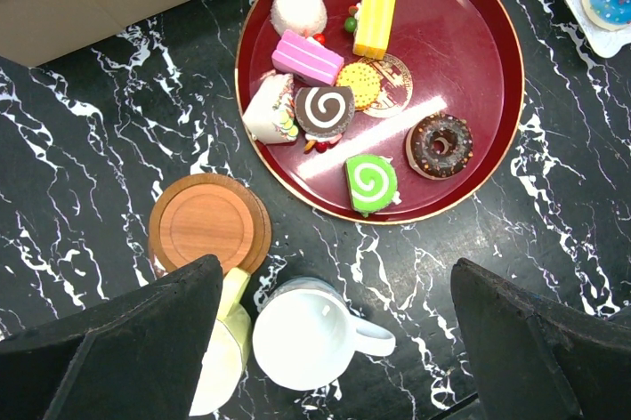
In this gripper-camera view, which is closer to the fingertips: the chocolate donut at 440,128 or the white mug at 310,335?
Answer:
the white mug
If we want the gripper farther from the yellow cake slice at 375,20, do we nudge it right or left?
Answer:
left
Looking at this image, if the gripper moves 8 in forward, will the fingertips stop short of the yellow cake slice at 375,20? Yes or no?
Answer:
yes
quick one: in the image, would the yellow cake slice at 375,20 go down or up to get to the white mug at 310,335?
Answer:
down
